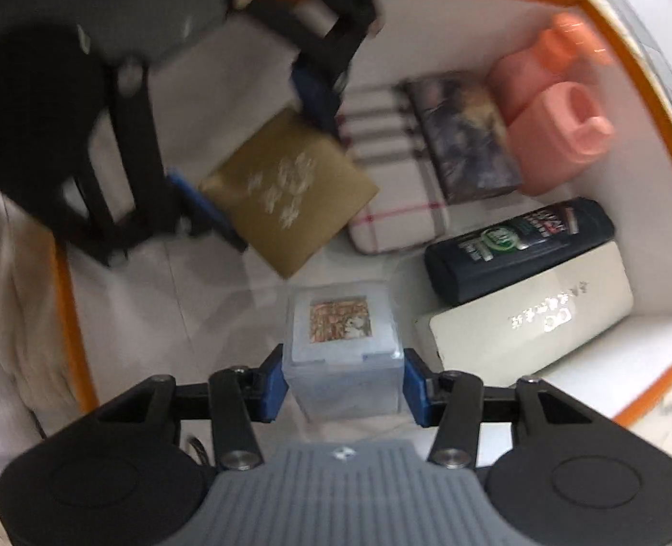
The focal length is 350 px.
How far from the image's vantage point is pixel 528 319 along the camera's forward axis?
0.18 meters

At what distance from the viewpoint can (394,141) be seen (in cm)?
20.1

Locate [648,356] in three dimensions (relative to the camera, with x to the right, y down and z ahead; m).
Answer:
(0.158, 0.043, 0.126)

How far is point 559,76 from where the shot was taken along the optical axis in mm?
169

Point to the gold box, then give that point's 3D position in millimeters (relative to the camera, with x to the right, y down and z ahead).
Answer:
[287,194], at (-22, -35, 155)

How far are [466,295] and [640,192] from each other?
13.7 centimetres

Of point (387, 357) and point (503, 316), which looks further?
point (503, 316)

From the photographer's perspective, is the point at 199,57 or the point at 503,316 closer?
the point at 199,57

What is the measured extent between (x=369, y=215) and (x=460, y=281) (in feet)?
0.20

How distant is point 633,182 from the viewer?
0.16 metres

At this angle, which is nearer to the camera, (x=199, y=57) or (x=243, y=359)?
(x=199, y=57)

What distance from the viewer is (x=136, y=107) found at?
0.08m

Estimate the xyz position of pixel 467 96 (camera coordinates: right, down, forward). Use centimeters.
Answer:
(8.6, -11.6, 20.3)

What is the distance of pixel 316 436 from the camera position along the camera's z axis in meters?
0.20

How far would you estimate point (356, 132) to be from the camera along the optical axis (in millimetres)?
202

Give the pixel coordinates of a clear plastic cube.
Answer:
(343, 336)

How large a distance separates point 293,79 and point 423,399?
13.2 centimetres

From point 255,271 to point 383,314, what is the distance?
4.21 inches

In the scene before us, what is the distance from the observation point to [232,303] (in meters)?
0.21
